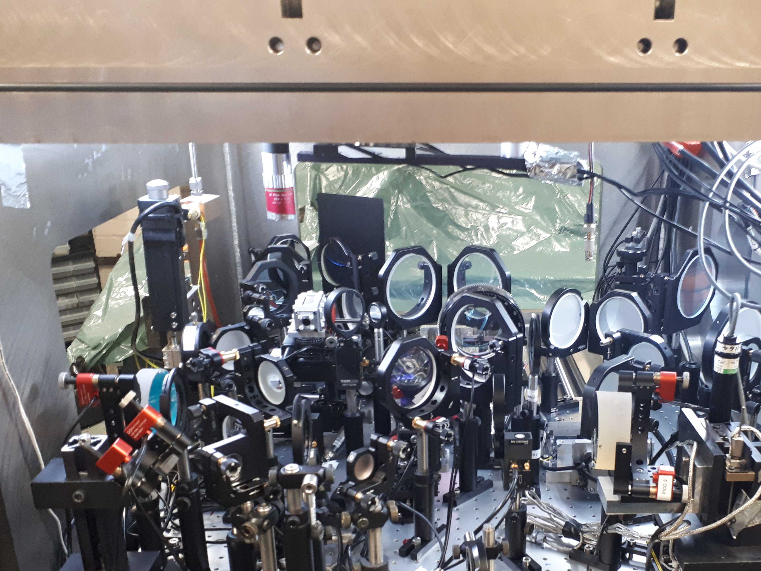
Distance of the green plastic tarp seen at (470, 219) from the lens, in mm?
1851 mm
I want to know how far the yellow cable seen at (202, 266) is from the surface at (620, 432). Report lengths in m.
0.633 m
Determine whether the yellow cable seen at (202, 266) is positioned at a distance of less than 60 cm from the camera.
no
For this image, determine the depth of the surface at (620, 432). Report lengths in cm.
107.9 cm
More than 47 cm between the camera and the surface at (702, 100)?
yes
